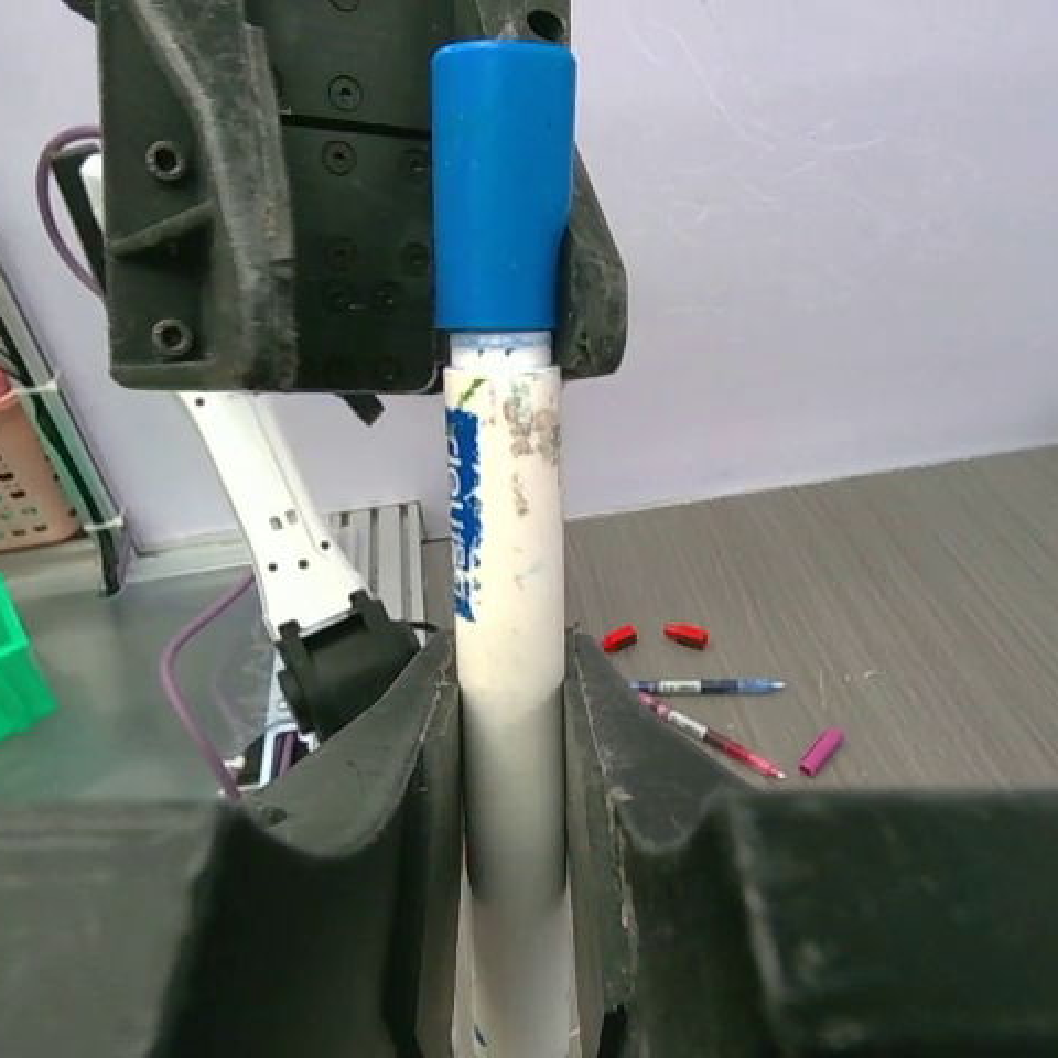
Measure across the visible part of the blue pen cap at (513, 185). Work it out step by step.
Actual size ≈ 1.6 cm
Endpoints: (435, 185), (571, 185)
Size in pixels = 571 - 435 = 136 px
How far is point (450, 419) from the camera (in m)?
0.106
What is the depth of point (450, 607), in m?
0.756
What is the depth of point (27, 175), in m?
0.640
